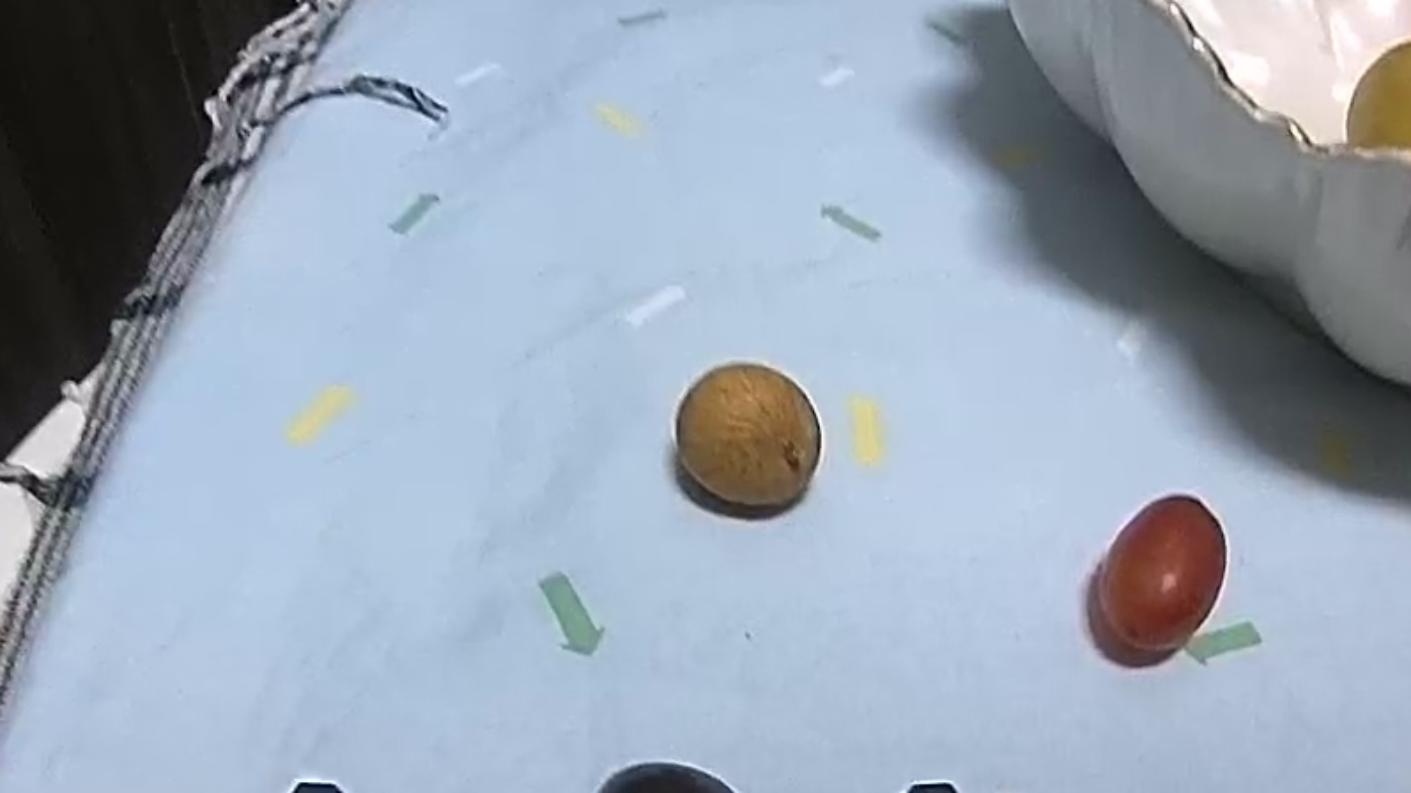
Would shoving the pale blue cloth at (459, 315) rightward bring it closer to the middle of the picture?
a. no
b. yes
b
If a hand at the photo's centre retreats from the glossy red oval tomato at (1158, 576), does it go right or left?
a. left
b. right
a
